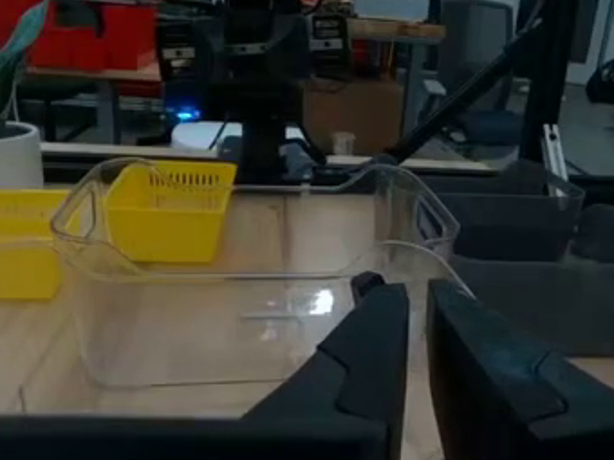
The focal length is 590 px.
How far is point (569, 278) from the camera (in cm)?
43.9
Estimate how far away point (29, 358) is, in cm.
40.9
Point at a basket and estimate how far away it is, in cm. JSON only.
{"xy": [170, 195], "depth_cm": 65.5}
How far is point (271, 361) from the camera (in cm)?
44.4
